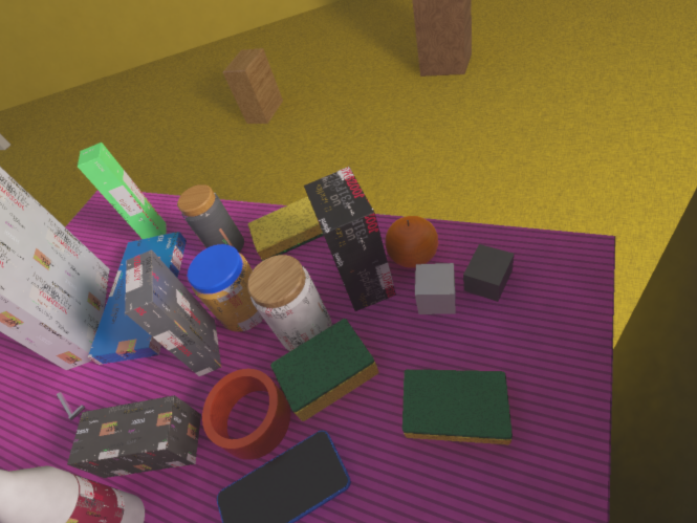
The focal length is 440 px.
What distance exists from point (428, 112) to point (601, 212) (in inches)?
31.93

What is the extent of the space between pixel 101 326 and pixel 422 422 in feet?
1.68

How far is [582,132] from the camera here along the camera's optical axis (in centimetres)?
158.7

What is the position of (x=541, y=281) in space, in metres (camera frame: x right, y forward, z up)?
(0.249, 0.583, -0.026)

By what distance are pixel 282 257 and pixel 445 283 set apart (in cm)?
20.7

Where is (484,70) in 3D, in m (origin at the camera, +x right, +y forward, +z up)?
(0.593, 1.953, 0.834)

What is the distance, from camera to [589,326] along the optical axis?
0.53 m

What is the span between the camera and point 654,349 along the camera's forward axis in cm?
58.7

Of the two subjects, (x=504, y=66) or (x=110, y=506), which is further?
(x=504, y=66)

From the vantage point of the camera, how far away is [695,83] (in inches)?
63.36

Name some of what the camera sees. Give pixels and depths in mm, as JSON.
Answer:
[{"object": "box", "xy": [352, 237], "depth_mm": 507}, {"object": "bottle", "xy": [43, 503], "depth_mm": 386}, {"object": "jar", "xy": [287, 300], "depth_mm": 499}]

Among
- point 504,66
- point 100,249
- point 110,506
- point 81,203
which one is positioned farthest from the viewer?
point 81,203

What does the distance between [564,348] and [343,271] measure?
0.27 meters

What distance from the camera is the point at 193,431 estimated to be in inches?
21.39

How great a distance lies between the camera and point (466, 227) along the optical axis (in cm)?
66.5

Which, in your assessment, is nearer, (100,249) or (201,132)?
(100,249)

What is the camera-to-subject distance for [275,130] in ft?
6.74

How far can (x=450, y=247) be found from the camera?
2.129 feet
